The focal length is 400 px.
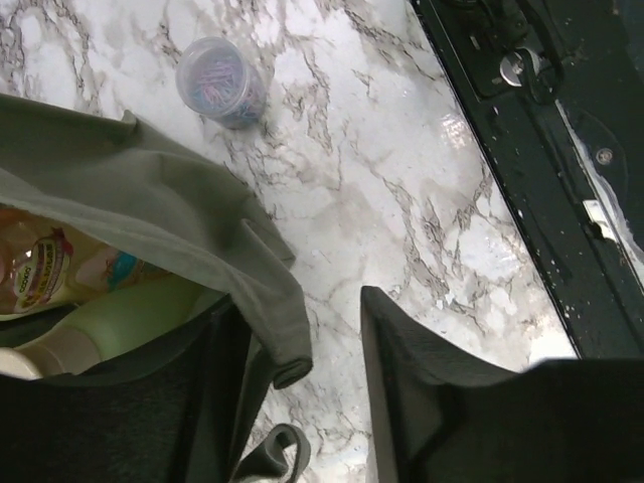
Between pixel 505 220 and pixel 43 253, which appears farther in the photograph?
pixel 505 220

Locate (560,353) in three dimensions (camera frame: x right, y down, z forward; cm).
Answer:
(19.7, 8.9, 32.7)

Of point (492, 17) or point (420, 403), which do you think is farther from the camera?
point (492, 17)

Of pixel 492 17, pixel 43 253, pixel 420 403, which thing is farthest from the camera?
pixel 492 17

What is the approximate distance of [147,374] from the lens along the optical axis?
6.9 centimetres

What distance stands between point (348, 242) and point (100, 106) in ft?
0.91

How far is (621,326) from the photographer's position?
31.4 centimetres

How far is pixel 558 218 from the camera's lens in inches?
12.56

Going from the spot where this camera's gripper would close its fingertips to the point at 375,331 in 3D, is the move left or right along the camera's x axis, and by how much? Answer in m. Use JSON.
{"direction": "right", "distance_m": 0.021}

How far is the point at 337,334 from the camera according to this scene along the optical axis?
0.36 metres

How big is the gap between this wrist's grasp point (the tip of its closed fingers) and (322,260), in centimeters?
20.6

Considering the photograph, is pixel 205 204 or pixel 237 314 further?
pixel 205 204

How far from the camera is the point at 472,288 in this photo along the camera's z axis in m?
0.34

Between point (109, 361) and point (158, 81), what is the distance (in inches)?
14.18

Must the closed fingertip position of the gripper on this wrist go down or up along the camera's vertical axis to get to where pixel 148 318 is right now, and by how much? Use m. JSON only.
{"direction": "down", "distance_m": 0.032}

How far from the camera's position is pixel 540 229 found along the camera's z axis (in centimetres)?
32.3

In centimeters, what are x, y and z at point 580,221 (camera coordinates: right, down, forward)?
(20.6, -2.0, 31.6)

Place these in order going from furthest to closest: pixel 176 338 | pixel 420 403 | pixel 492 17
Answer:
pixel 492 17 → pixel 176 338 → pixel 420 403

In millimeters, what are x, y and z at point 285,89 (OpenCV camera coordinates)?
(-36, -140, 349)

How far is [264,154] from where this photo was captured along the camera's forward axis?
357 millimetres

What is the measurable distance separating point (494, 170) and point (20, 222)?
0.33 meters

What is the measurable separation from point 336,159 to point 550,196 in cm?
18.0

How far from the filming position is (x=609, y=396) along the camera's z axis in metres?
0.03

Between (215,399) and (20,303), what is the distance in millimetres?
188

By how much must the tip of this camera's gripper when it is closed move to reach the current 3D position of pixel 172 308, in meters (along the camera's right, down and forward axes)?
(-0.110, 0.029, 0.152)

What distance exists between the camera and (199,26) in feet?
1.18

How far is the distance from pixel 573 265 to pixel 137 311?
337 mm
